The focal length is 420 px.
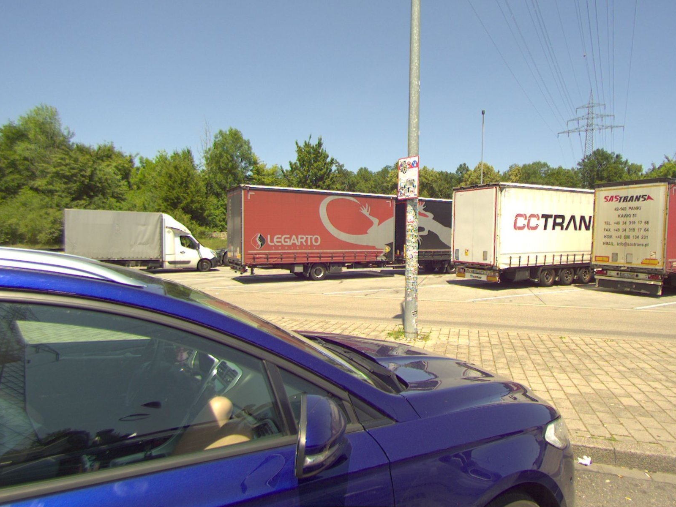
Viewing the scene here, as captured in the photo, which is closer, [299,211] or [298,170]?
[299,211]

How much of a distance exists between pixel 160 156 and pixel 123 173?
6872mm

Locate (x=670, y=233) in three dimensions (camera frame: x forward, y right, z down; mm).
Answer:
(13980, 11581, -689)

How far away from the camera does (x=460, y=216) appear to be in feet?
56.4

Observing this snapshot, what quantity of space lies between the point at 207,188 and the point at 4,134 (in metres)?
21.0

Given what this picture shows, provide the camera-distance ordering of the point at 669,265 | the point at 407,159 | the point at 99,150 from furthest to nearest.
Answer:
the point at 99,150 > the point at 669,265 > the point at 407,159

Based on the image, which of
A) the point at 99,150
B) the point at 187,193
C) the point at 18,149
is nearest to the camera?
the point at 187,193

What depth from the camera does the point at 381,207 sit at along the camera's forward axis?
67.8ft

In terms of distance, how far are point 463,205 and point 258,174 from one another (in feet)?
95.4

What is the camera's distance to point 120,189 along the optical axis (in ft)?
128

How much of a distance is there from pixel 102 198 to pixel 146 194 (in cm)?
349

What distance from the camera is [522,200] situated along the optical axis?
16.2 m

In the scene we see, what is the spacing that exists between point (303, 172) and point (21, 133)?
2978 cm

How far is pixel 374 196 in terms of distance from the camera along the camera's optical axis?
20.4 metres

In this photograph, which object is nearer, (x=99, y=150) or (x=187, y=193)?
(x=187, y=193)

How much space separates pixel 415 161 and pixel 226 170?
124 ft

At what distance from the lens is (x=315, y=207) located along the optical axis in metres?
19.0

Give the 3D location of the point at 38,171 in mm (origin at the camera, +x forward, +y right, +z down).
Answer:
(44004, -30553, -8045)

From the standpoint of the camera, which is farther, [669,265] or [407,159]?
[669,265]

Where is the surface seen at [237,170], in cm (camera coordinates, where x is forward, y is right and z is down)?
(4125, -981, -784)

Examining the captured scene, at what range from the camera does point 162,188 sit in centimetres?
3738

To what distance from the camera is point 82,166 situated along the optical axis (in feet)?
122

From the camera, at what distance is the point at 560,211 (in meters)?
17.3
